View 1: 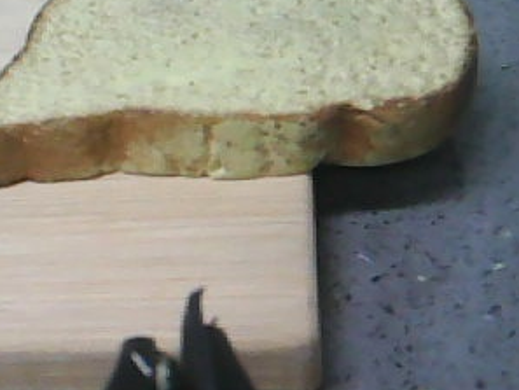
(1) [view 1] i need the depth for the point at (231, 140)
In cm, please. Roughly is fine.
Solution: 23 centimetres
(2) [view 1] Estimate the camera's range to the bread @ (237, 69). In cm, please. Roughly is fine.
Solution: 25 centimetres
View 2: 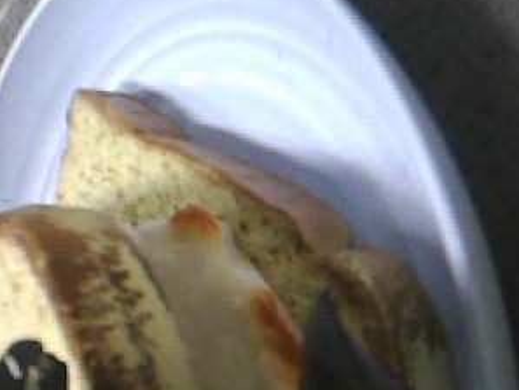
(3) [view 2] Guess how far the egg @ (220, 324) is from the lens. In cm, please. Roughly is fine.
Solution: 15 centimetres
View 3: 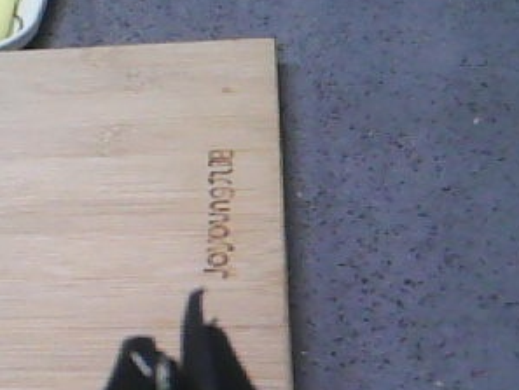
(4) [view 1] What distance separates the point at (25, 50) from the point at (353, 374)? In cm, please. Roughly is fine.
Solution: 15 centimetres
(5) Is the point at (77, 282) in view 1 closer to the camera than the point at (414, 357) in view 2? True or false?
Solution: false
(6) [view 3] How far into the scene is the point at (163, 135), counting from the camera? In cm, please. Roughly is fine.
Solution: 36 centimetres
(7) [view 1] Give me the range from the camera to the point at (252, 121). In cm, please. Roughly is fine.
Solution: 23 centimetres
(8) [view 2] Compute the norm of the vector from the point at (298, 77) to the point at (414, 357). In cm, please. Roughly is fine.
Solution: 7 centimetres
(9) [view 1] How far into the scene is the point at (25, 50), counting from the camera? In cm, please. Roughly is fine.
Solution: 28 centimetres
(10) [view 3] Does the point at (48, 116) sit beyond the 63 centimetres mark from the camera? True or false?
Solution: false
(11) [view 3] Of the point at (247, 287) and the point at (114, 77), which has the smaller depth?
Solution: the point at (247, 287)
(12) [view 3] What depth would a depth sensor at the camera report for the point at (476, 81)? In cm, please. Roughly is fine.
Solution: 41 centimetres
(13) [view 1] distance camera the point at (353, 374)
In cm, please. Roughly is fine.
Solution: 20 centimetres
